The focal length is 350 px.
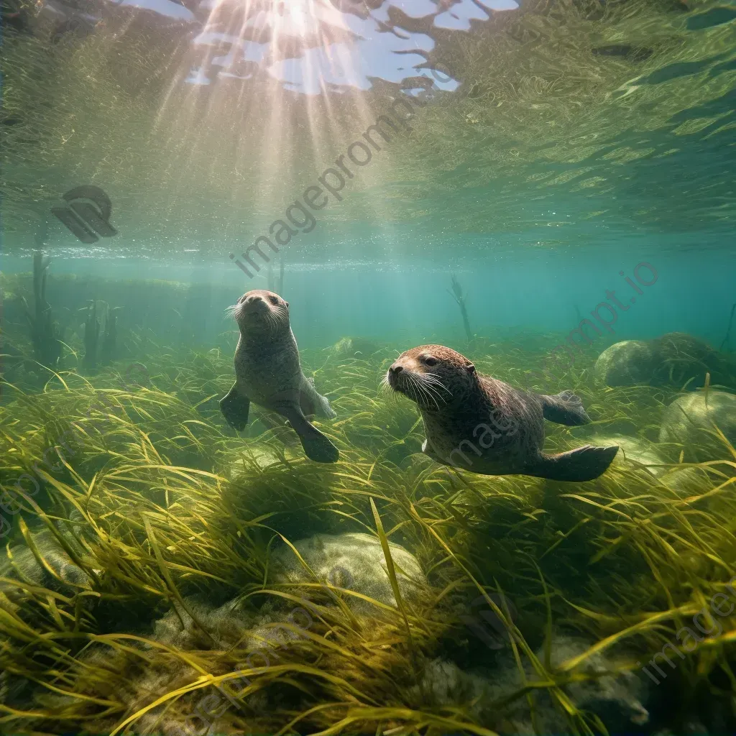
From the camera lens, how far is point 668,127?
31.5ft

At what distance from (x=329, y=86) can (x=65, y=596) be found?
377 inches

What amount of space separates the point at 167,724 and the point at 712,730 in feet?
8.07

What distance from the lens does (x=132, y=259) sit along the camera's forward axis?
33.8 metres

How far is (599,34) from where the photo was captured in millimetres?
6156

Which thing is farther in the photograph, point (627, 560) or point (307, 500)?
point (307, 500)

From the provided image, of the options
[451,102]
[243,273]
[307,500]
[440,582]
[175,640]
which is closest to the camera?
[175,640]

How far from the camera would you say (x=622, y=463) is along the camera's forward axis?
11.8ft

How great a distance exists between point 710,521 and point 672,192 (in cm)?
1879

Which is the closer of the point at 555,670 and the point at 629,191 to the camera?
the point at 555,670

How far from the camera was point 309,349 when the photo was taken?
17516 millimetres

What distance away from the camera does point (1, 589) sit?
2.26 meters

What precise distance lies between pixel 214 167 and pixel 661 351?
1445 cm

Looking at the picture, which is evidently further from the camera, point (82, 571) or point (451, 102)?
point (451, 102)

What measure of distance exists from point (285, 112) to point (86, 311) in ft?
57.3

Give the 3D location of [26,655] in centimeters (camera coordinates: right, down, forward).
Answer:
(-190, 160, 193)

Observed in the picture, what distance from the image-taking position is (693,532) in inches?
82.0

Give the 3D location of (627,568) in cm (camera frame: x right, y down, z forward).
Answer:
(176, 136, 234)

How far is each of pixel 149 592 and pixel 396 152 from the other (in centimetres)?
1241

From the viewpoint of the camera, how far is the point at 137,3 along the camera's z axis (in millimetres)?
5516

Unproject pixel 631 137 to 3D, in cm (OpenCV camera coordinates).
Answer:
(773, -676, 1014)

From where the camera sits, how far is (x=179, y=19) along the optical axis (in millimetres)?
5855

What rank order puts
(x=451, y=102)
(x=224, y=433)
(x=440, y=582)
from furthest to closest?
1. (x=451, y=102)
2. (x=224, y=433)
3. (x=440, y=582)
